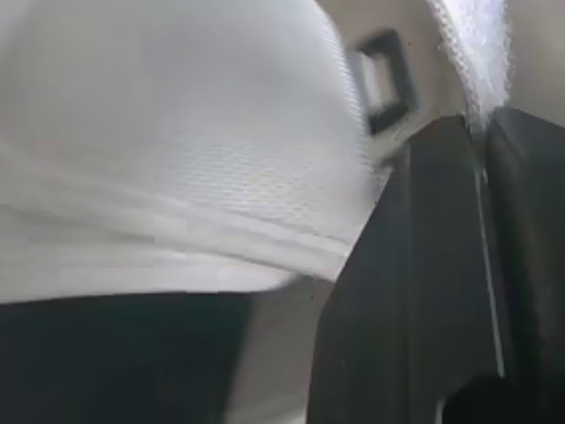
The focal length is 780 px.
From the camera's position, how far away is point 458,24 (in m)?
0.080

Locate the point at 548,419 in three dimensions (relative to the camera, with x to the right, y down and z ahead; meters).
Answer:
(0.020, 0.015, 0.058)

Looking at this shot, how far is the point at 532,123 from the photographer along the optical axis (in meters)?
0.080

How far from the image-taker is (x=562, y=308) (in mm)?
59

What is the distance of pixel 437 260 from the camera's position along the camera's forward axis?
6.4 centimetres

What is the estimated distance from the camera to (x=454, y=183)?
7.2 cm

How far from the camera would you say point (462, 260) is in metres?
0.064

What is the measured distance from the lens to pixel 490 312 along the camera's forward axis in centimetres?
6.0

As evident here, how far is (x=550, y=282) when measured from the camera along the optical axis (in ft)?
0.201

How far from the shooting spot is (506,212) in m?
0.069
